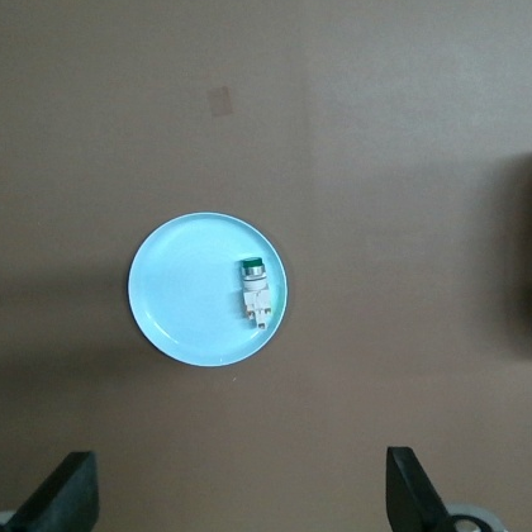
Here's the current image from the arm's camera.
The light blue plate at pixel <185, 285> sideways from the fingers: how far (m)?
0.097 left
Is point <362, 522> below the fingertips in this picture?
yes
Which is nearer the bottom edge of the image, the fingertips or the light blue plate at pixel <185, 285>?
the fingertips
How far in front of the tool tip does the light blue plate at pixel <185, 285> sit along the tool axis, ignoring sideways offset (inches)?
16.7
